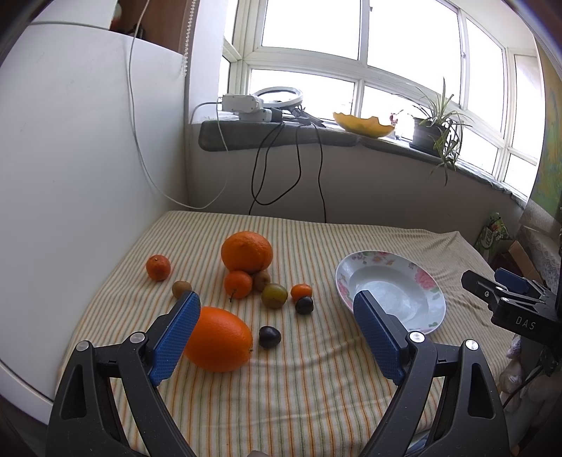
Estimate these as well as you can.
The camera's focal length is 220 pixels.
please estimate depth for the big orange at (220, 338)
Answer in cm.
16.4
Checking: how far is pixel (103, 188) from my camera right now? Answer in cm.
24.4
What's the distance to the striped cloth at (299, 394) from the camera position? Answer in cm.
16.6
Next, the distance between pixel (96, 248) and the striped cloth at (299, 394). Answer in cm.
33.0
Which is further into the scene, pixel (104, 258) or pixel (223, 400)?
pixel (104, 258)
